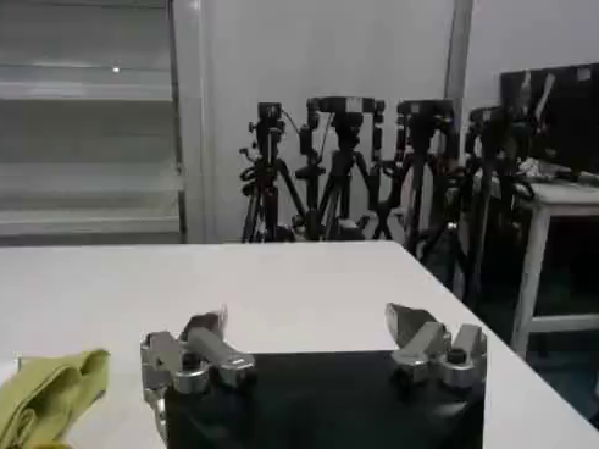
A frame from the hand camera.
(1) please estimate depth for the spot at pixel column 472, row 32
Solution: 1.7 m
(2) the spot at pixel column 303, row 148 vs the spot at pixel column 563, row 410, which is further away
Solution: the spot at pixel column 303, row 148
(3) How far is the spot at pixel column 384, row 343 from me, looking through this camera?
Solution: 0.4 m
